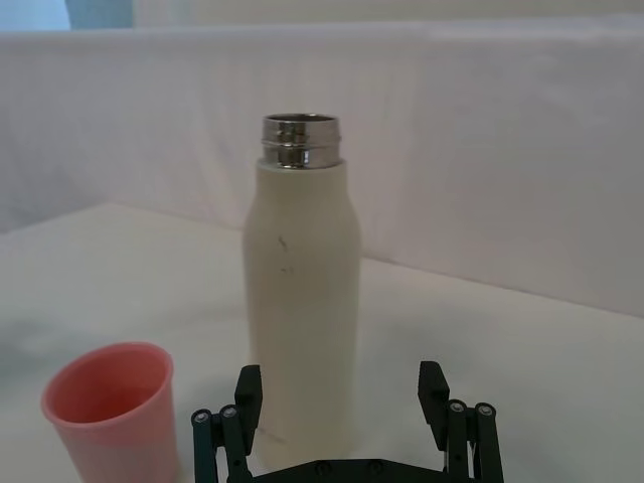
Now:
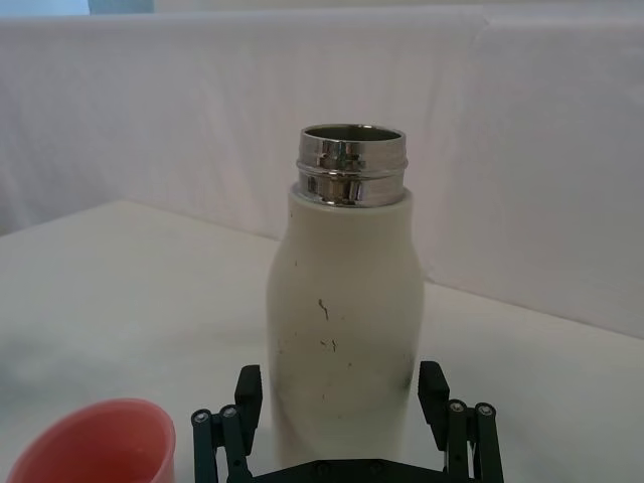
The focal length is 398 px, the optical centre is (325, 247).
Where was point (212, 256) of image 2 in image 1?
[195, 248]
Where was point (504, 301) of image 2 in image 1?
[457, 277]
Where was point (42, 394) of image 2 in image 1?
[47, 363]
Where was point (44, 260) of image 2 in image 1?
[36, 255]
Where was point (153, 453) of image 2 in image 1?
[153, 386]
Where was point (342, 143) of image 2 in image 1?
[293, 123]
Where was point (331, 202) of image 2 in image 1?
[287, 166]
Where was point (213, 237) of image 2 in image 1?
[196, 232]
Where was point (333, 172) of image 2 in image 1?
[287, 144]
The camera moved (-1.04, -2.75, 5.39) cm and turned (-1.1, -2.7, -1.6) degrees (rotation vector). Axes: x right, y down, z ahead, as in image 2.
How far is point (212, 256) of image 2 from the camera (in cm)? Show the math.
Same point in image 1: (195, 248)
Lens distortion: small
Corrected for the turn = (195, 248) rotated by (1.1, 2.7, 1.6) degrees = (216, 237)
Disparity in y = 237 - 256 = -19 px
Pixels from centre = 237 - 247 = -10 px
Depth = (focal length * move down - pixels from centre * move ahead) / disparity = (398 * (-2.75) - (-10) * 5.39) / (-19) = (-1094.5 - (-53.9)) / (-19) = -1040.6 / (-19) = 54.8 cm
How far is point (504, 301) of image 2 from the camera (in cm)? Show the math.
Same point in image 1: (457, 277)
Lens distortion: small
Corrected for the turn = (457, 277) rotated by (1.1, 2.7, 1.6) degrees = (477, 274)
Disparity in x = 477 - 504 = -27 px
Pixels from centre = 477 - 325 = 152 px
Depth = (focal length * move right - pixels from centre * move ahead) / disparity = (398 * (-1.04) - 152 * 5.39) / (-27) = (-413.92 - 819.28) / (-27) = -1233.2 / (-27) = 45.7 cm
